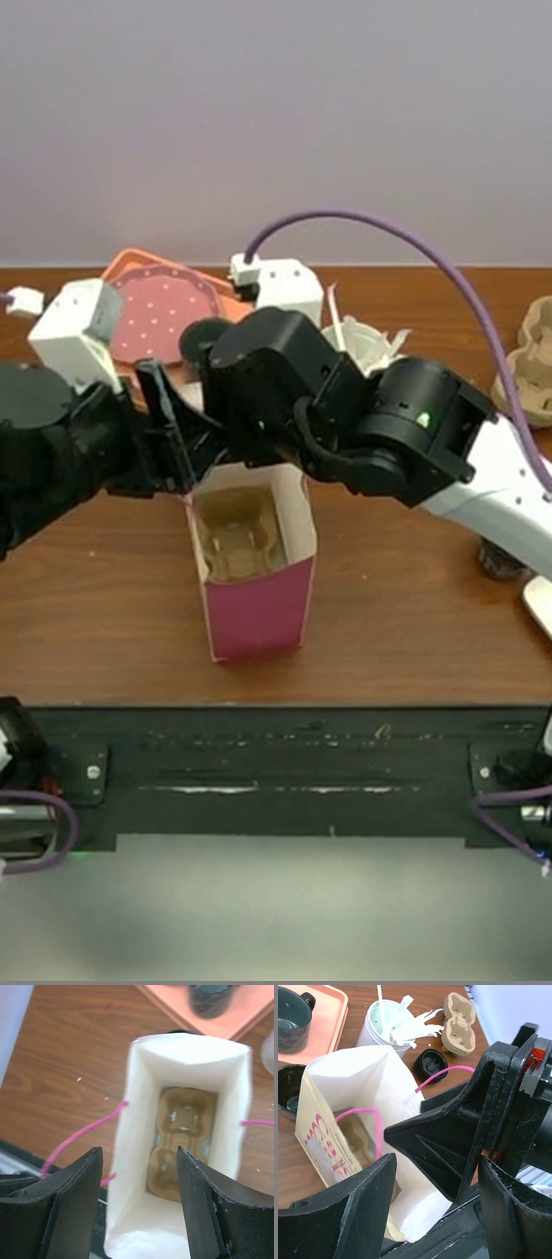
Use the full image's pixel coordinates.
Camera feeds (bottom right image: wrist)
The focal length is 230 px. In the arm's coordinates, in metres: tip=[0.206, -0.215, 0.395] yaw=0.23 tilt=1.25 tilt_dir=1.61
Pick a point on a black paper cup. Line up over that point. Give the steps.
Black paper cup: pixel (285, 1091)
Going straight down, the gripper lands at: (424, 1162)
Gap right in the picture ≈ -0.146 m
Gap up in the picture ≈ 0.172 m
Picture right, in the arm's axes = (cos(yaw), sin(yaw)) = (cos(0.23), sin(0.23)) = (0.974, 0.228)
Picture up, in the arm's axes = (-sin(yaw), cos(yaw)) = (-0.228, 0.974)
Move = gap right × picture right + gap up × picture up = -0.146 × (0.974, 0.228) + 0.172 × (-0.228, 0.974) = (-0.181, 0.134) m
Goal = tip + move = (0.206, -0.215) + (-0.181, 0.134) = (0.025, -0.081) m
Distance to move = √((-0.181)² + 0.134²) = 0.225 m
Lined up before the move (within 0.02 m)? 0.225 ≥ 0.02, so no
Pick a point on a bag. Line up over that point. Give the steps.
Bag: pixel (363, 1068)
Going straight down, the gripper lands at: (424, 1162)
Gap right in the picture ≈ -0.037 m
Gap up in the picture ≈ 0.142 m
Picture right, in the arm's axes = (cos(yaw), sin(yaw)) = (cos(0.23), sin(0.23)) = (0.974, 0.228)
Picture up, in the arm's axes = (-sin(yaw), cos(yaw)) = (-0.228, 0.974)
Move = gap right × picture right + gap up × picture up = -0.037 × (0.974, 0.228) + 0.142 × (-0.228, 0.974) = (-0.068, 0.130) m
Goal = tip + move = (0.206, -0.215) + (-0.068, 0.130) = (0.138, -0.085) m
Distance to move = √((-0.068)² + 0.130²) = 0.147 m
Lined up before the move (within 0.02 m)? 0.147 ≥ 0.02, so no
